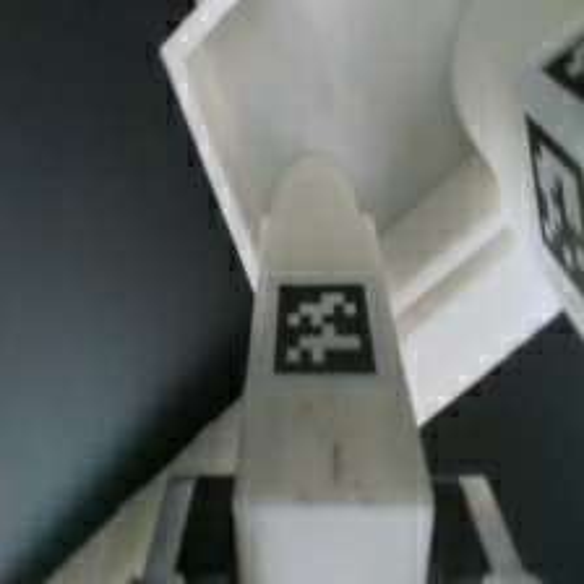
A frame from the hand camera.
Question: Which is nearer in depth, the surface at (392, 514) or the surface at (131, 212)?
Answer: The surface at (392, 514).

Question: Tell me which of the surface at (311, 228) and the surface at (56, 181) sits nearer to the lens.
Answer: The surface at (311, 228).

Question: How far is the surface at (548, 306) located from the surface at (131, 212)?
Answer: 13.6 cm.

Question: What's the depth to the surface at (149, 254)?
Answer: 14.9 cm.

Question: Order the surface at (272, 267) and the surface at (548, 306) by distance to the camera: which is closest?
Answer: The surface at (272, 267).

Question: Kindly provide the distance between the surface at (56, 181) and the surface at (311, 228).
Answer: 9.5 cm.

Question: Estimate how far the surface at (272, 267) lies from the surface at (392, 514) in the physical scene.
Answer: 4.2 cm.

